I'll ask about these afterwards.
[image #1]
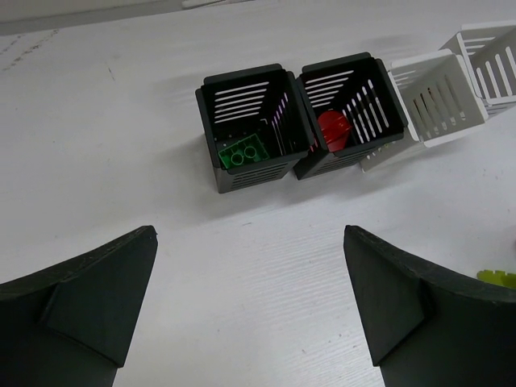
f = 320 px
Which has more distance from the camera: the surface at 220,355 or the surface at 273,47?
That's the surface at 273,47.
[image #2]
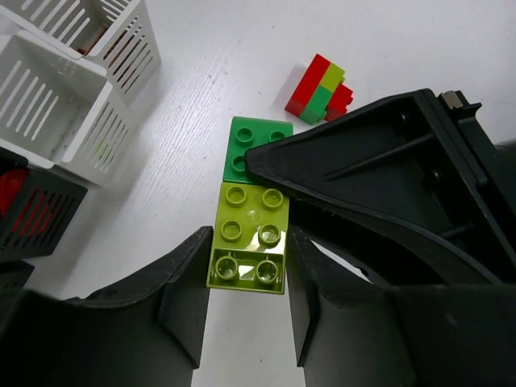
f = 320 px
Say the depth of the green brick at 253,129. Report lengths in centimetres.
I'd say 15.4 cm.
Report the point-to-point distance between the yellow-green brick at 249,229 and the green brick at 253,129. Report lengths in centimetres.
About 5.1 cm apart.
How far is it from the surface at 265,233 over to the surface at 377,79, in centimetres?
It comes to 34.1 cm.
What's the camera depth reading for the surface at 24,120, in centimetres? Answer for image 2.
The camera is 28.0 cm from the surface at 24,120.
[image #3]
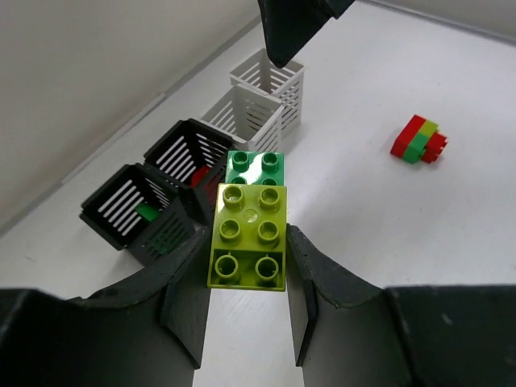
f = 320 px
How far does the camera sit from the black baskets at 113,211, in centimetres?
Approximately 37.0 cm.
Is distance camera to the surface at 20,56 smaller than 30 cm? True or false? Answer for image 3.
False
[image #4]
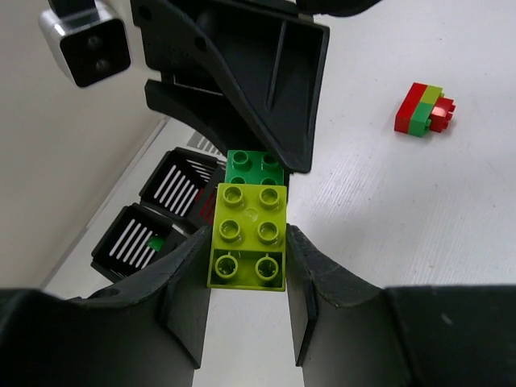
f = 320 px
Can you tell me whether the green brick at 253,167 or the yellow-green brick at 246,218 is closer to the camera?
Should be the yellow-green brick.
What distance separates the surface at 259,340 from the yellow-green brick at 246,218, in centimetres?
The distance is about 27.8 cm.
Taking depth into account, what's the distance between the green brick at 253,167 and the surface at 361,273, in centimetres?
That's roughly 26.2 cm.
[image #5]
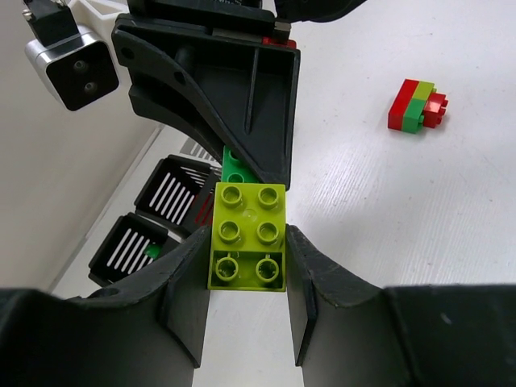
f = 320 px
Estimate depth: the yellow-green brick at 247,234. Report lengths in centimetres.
Approximately 13.1 cm.
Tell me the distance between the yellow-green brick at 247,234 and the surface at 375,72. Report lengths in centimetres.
Straight line: 46.3 cm.
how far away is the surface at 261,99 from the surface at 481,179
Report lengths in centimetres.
approx 33.1 cm
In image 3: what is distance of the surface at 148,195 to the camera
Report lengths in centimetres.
It's 40.2 cm away.
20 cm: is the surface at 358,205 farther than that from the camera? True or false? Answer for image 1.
True
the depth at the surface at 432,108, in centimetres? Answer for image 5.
About 40.0 cm.
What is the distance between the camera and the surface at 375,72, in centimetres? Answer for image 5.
Somewhere near 49.6 cm.
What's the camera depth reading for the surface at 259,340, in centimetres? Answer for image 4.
The camera is 36.5 cm from the surface at 259,340.
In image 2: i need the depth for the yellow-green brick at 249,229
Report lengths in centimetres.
Close to 13.5 cm.
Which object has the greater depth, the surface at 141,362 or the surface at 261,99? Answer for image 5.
The surface at 261,99, by depth.
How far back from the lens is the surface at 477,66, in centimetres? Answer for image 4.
45.6 cm from the camera.
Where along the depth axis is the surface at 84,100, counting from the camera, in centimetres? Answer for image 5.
21.8 cm or so.
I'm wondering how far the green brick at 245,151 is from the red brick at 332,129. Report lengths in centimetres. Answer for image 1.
Best guess: 9.7 cm.
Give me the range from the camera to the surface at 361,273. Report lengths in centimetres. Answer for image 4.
Roughly 36.8 cm from the viewpoint.
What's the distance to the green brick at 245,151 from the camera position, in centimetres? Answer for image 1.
It's 34.0 cm away.
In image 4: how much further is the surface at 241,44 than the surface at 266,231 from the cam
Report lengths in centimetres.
The gap is 3.3 cm.
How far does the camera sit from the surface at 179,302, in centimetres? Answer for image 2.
8.7 cm from the camera.
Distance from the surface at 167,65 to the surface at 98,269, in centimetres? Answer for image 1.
They're about 32.9 cm apart.
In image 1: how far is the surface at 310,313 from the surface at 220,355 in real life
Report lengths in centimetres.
My estimate is 10.4 cm.
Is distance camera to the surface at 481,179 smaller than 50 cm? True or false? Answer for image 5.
True
